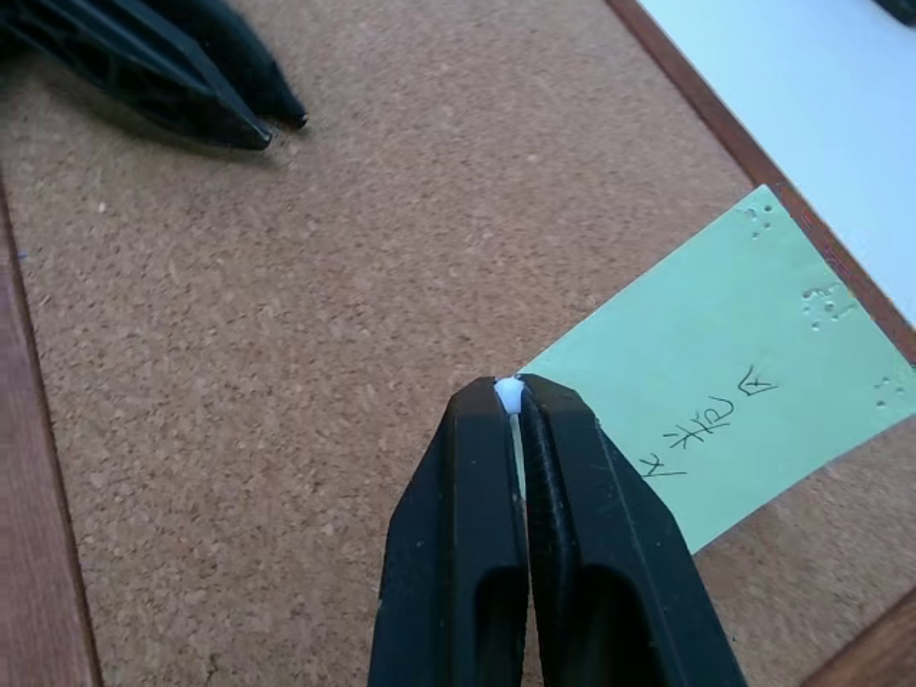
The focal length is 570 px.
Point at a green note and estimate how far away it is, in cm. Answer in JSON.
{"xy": [736, 368], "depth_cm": 11.4}
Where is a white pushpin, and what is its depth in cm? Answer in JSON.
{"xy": [510, 387], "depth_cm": 9.8}
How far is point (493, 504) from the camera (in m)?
0.064
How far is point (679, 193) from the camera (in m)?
0.220
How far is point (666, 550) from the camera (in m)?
0.063
